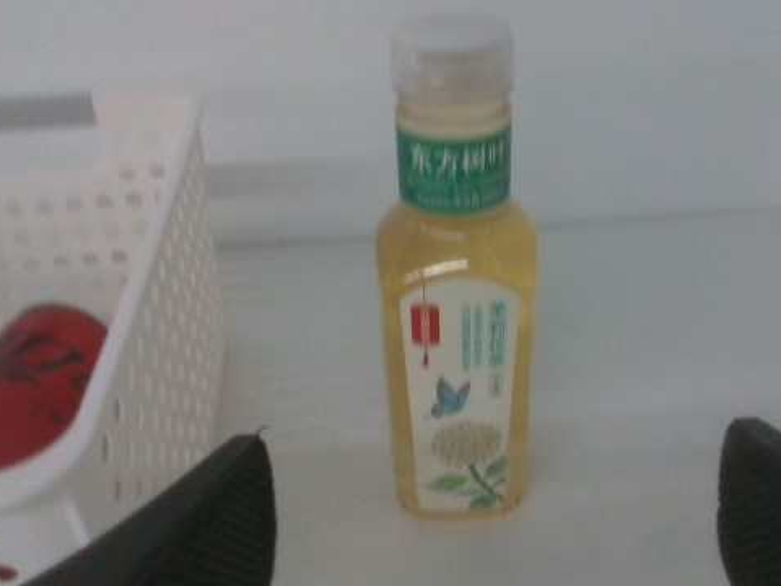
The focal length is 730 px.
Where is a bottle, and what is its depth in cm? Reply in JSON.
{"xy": [454, 233], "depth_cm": 24.9}
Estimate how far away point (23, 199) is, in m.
0.38
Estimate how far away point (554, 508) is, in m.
0.34
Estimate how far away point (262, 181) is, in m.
0.51
